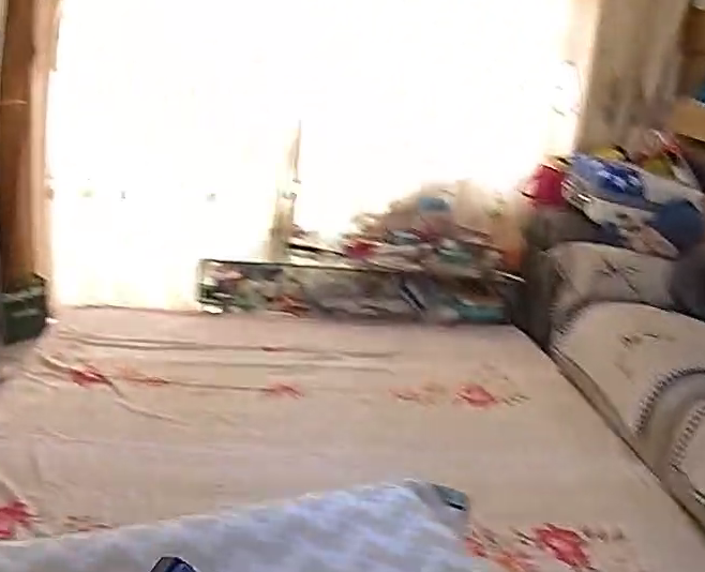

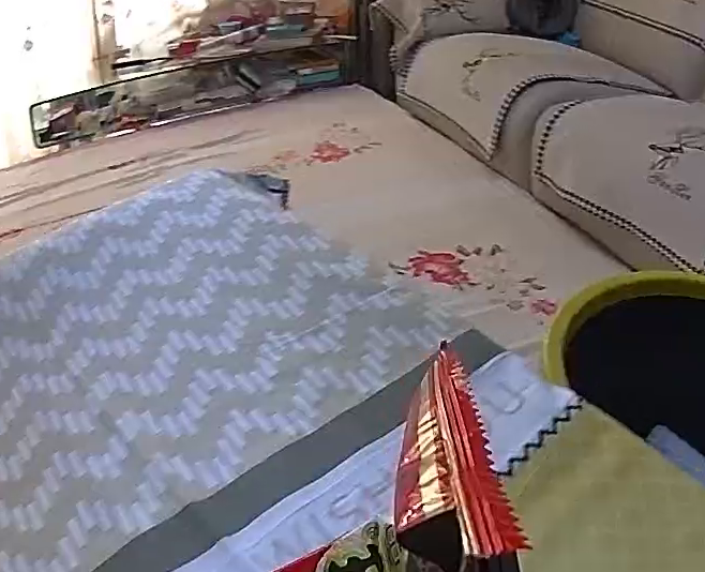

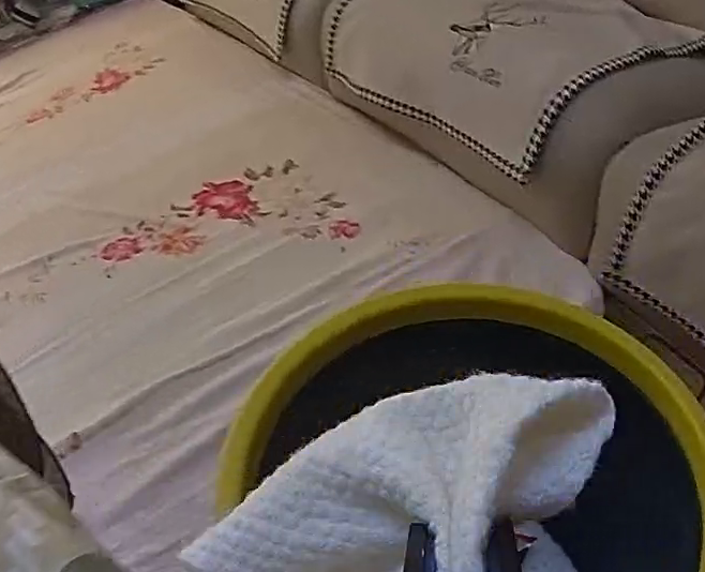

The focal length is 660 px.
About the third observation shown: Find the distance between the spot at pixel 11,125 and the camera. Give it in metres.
1.52 m

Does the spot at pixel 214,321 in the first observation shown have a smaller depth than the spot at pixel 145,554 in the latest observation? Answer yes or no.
No

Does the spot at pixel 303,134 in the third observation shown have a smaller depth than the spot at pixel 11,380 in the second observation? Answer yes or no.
No

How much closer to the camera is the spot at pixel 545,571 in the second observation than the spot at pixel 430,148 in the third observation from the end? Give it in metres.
2.55 m

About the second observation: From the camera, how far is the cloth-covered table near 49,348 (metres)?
0.34 m

